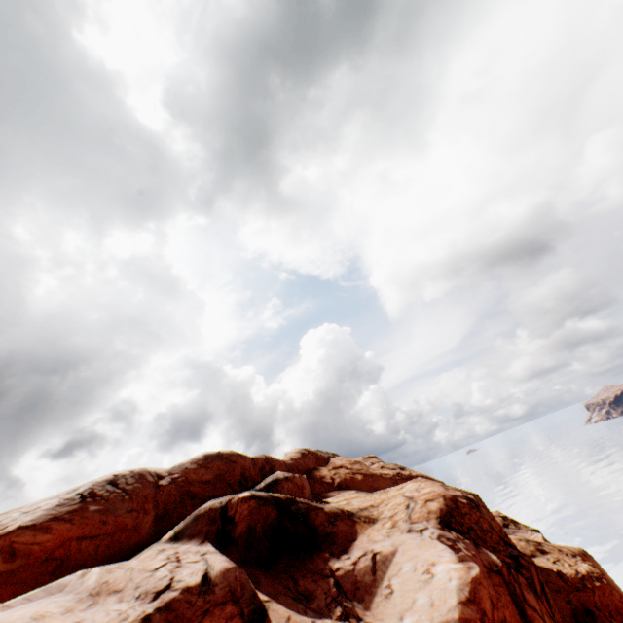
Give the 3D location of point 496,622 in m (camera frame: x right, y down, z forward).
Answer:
(7.61, 12.76, 12.78)

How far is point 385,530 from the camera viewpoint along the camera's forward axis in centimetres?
1930

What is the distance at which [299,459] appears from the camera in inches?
1305

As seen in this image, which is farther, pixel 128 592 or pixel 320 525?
pixel 320 525

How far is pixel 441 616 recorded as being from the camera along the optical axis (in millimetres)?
12289

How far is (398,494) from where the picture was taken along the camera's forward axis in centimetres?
2328

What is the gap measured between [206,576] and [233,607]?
1.68m

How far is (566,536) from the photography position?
67000 millimetres

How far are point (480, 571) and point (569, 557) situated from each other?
1720cm

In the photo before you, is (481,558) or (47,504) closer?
(481,558)

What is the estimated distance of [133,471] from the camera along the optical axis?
2320cm

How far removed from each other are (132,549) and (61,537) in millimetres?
4145

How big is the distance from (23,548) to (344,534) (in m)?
17.2

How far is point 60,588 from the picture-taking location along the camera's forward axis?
516 inches

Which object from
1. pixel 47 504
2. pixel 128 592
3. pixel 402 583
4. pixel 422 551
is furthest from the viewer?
pixel 47 504

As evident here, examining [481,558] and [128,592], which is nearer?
[128,592]

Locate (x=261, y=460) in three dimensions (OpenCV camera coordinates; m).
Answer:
(-4.58, 13.65, 28.45)

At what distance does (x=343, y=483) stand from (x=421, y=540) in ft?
49.3

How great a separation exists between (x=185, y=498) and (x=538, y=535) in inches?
1526

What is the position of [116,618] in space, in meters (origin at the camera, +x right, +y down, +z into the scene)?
(-7.00, 11.01, 11.17)

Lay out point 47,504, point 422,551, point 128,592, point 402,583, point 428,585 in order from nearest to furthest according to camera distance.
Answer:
point 128,592
point 428,585
point 402,583
point 422,551
point 47,504

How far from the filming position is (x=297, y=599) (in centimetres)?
1408

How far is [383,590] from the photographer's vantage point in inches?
588
